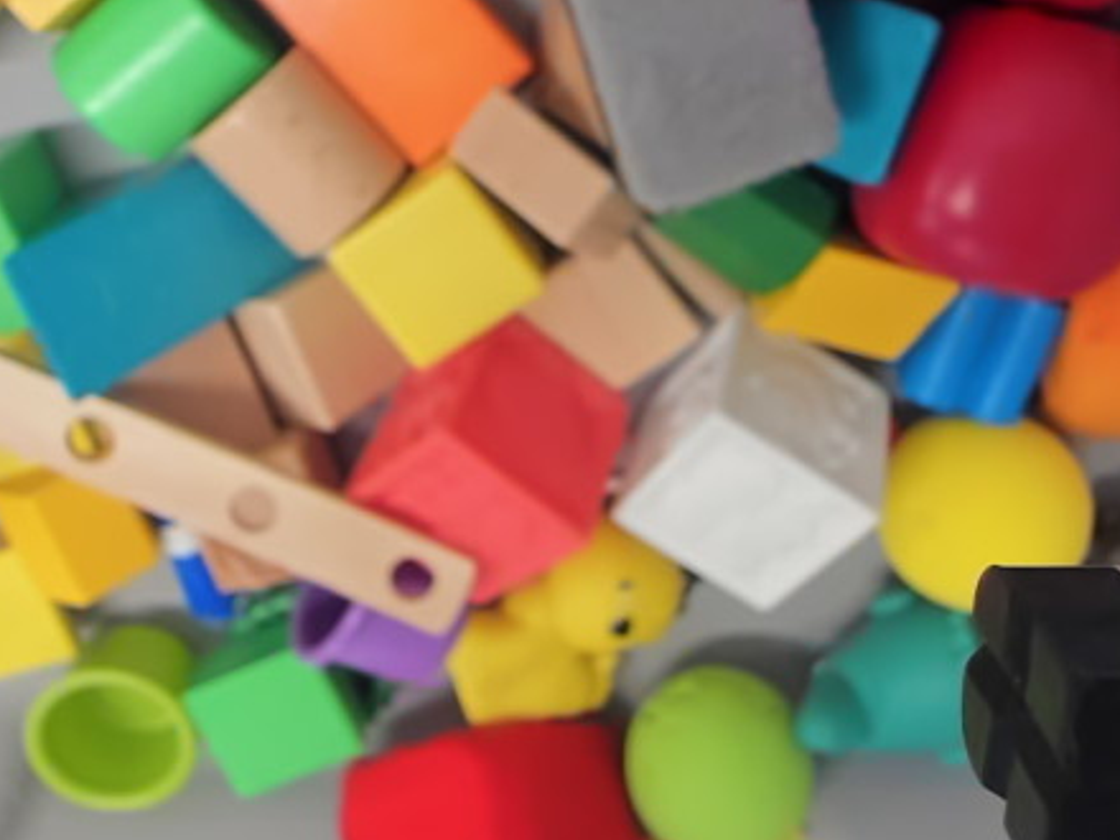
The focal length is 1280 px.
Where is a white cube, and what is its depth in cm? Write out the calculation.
Location: (754, 464)
Endpoints: (654, 395), (871, 533)
Size in pixels = √((871 − 654)² + (533 − 395)²) = 257 px
Physical size ≈ 7.7 cm
Distance from the camera = focal length × physical size / size in pixels = 1280 × 7.7 / 257 = 38.4 cm
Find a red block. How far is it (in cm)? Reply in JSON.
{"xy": [495, 454], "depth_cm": 35.0}
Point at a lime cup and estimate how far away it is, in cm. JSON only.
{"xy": [113, 731], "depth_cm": 44.7}
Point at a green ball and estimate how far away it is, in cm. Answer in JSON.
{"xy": [714, 764], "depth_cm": 40.8}
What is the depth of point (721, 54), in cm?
29.9
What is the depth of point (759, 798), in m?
0.408
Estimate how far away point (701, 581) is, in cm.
43.5
